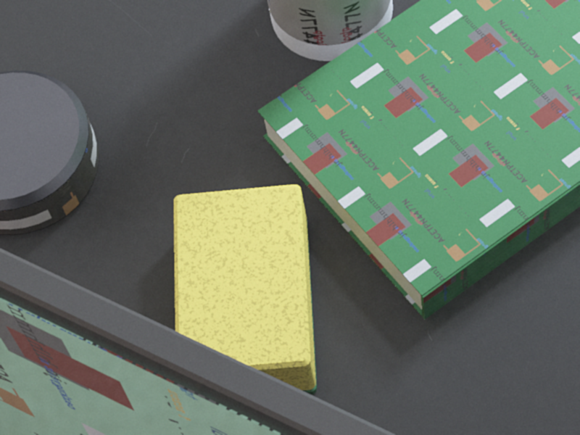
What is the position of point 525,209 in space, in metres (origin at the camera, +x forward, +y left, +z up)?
(0.802, -0.116, 0.004)

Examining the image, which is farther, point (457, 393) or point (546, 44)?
point (546, 44)

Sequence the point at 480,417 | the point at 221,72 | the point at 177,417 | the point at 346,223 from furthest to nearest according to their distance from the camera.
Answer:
1. the point at 221,72
2. the point at 346,223
3. the point at 480,417
4. the point at 177,417

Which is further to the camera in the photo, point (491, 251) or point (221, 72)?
point (221, 72)

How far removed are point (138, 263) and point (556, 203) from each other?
0.705 ft

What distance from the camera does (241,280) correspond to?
0.785 meters

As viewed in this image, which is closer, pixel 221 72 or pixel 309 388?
pixel 309 388

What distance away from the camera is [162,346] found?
0.346 metres

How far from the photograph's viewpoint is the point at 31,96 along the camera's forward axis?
33.59 inches

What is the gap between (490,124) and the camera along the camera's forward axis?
82.7cm

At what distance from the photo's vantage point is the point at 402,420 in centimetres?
78.4

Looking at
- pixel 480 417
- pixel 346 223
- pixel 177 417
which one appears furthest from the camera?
pixel 346 223

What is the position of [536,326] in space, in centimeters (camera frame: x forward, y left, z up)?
(80.0, -12.1, -5.4)

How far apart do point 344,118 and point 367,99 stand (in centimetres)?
1.6

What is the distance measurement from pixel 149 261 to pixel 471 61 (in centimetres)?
19.6

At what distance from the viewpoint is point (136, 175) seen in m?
0.865

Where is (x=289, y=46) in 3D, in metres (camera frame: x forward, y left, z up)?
(0.890, 0.000, 0.094)

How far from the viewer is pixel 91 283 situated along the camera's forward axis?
83.7 cm

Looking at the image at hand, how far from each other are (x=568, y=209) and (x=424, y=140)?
81 millimetres

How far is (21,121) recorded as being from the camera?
2.776ft

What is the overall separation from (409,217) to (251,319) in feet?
0.317

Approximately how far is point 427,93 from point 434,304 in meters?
0.114

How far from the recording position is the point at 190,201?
0.809 meters
